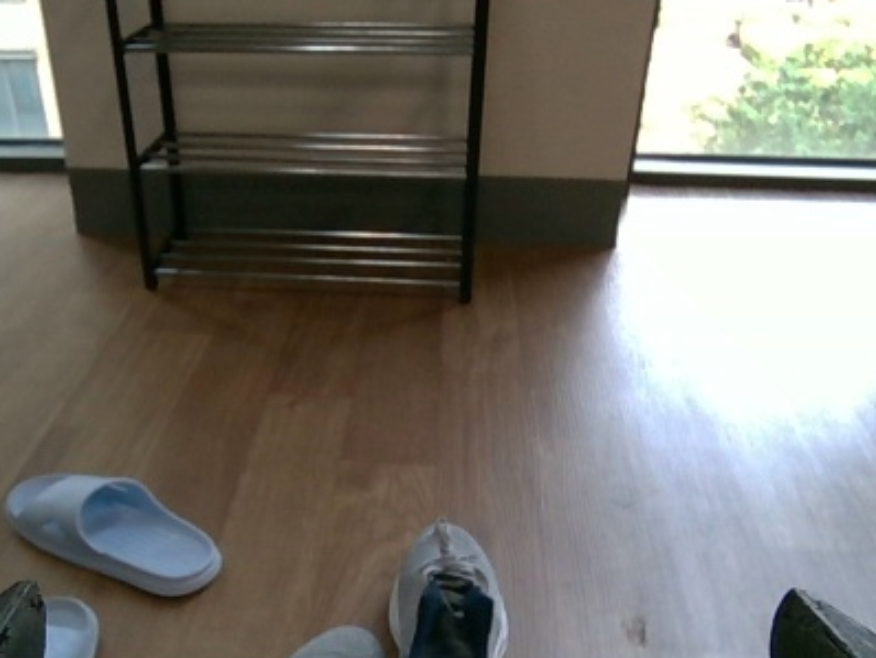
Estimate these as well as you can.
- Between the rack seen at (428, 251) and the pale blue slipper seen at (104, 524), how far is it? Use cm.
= 84.2
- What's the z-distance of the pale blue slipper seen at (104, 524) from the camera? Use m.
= 0.819
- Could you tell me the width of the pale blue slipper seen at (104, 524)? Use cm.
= 9.2
